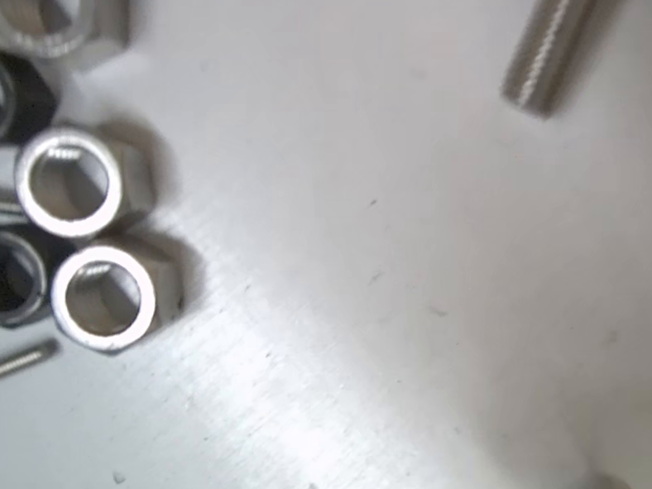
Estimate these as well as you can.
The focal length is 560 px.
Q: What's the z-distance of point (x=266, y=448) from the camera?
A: 6.3 inches.
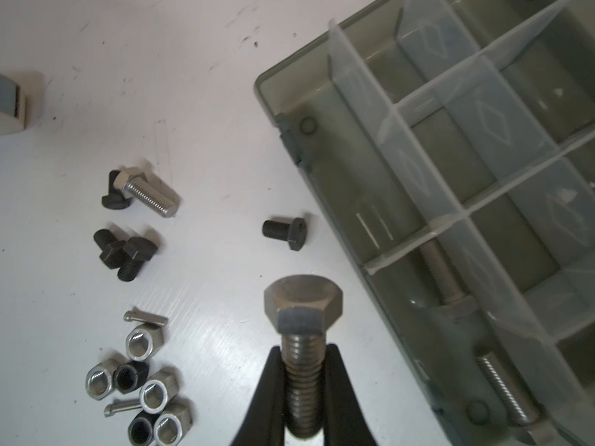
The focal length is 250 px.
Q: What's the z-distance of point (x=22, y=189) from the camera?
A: 10.0 inches.
